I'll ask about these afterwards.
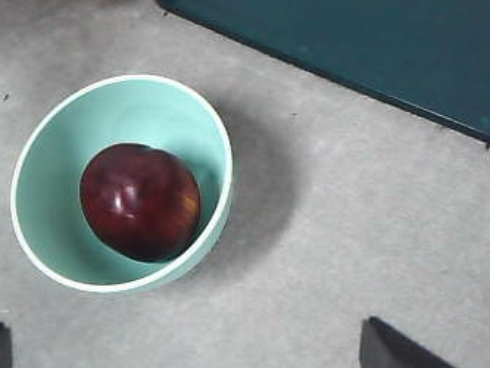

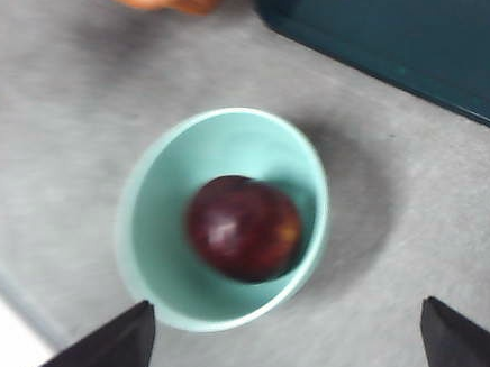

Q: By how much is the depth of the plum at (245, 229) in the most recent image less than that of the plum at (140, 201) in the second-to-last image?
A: 6.4 cm
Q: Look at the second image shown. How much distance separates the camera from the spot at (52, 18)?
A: roughly 46.7 cm
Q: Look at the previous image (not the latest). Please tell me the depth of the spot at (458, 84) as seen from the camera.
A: roughly 36.9 cm
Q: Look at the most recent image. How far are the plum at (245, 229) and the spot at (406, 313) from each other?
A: roughly 9.9 cm
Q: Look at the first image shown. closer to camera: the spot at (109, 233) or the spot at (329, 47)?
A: the spot at (109, 233)
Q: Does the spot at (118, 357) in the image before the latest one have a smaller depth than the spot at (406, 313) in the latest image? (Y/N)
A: N
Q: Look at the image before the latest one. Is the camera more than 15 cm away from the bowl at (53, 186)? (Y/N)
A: Y
